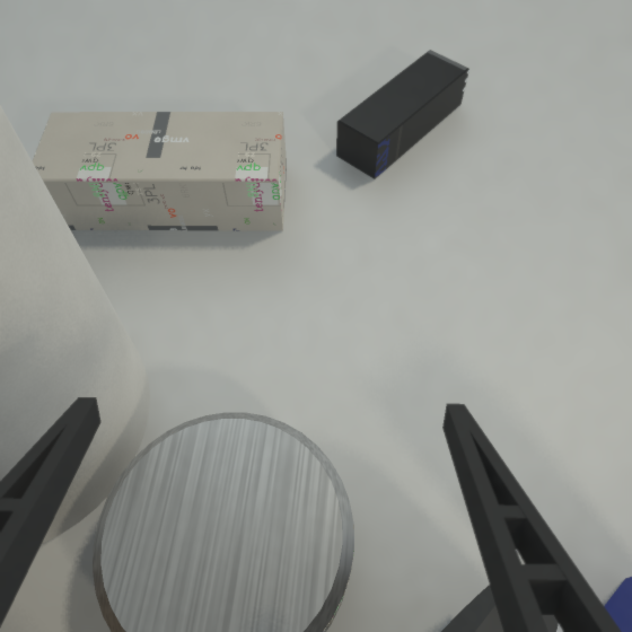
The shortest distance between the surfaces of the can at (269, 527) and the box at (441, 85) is 6.2 inches.
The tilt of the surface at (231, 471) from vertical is 90 deg.
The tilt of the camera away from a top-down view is 32 deg.
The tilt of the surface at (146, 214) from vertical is 0 deg.
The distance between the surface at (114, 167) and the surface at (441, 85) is 7.1 inches.
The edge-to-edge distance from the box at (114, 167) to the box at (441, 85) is 1.1 inches.
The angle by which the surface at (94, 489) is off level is 89 deg.
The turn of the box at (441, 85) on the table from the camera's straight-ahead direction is 43 deg.
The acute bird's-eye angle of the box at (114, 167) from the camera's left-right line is 1 deg.
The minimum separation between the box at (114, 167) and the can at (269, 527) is 4.4 inches.
